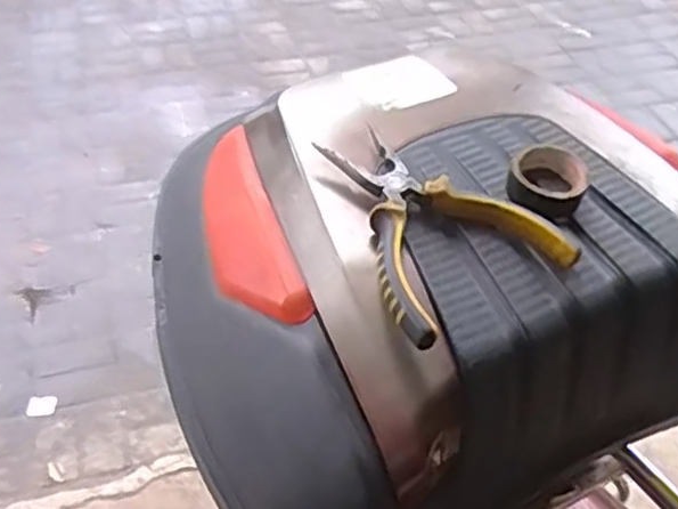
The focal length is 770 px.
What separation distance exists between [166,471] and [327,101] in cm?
138.9

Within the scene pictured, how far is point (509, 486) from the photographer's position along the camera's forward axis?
45.2cm

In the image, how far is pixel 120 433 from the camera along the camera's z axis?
184.2 centimetres

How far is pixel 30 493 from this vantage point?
5.581 feet

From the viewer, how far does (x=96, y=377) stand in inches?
77.61

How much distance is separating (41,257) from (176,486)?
900 mm

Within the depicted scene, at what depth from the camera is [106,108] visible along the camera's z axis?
2.826m

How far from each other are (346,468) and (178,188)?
256mm

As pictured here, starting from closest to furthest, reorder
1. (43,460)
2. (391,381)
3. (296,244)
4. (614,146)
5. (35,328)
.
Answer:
1. (391,381)
2. (296,244)
3. (614,146)
4. (43,460)
5. (35,328)

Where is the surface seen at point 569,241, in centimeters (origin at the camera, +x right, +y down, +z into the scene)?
(12.3, -0.7, 41.0)

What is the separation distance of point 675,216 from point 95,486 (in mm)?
1549

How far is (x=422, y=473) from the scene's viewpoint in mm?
380

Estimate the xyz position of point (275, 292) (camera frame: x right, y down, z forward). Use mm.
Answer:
(-35, 21, 421)

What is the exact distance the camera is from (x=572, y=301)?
0.406 m

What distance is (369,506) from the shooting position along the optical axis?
378 mm

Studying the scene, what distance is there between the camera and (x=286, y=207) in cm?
45.8

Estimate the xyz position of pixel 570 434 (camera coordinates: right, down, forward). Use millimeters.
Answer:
(138, 107, 459)

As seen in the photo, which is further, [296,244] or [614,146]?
[614,146]

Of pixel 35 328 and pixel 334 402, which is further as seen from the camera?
pixel 35 328

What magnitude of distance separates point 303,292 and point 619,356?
0.607 ft

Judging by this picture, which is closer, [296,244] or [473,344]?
[473,344]

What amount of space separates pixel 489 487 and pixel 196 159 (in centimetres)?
30.0

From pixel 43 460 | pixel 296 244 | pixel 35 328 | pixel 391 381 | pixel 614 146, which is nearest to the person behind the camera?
pixel 391 381
